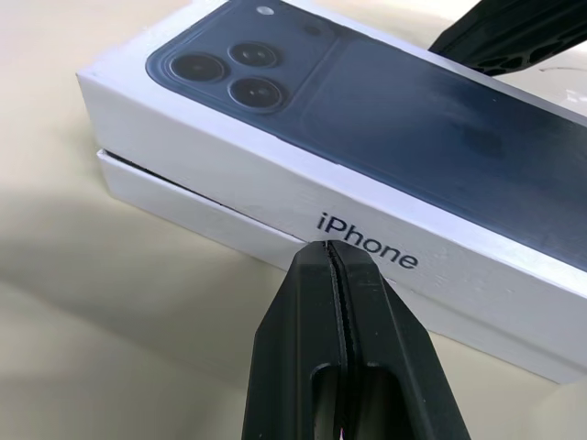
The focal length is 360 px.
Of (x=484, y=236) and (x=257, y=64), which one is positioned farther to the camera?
(x=257, y=64)

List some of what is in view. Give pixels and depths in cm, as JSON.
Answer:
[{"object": "white box", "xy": [184, 196], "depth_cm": 10.3}]

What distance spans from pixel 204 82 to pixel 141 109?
1.9 centimetres

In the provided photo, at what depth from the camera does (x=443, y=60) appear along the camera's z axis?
0.140 metres

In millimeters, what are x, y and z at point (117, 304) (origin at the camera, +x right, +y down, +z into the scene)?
(-48, 23, 98)

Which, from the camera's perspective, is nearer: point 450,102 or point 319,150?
point 319,150

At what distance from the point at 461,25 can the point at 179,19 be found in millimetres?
116

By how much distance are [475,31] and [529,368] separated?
5.10 inches

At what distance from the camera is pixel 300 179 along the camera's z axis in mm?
85

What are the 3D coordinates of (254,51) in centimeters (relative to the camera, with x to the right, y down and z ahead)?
(-1.3, -5.3, 11.2)

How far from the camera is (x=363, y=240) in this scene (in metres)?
0.093

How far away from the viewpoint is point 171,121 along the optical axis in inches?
3.43

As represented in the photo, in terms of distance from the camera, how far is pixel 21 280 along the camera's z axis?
96mm

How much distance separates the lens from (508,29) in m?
0.140

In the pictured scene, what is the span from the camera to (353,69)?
0.394 feet

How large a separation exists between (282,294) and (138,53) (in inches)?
3.04

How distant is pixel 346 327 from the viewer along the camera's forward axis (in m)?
0.062
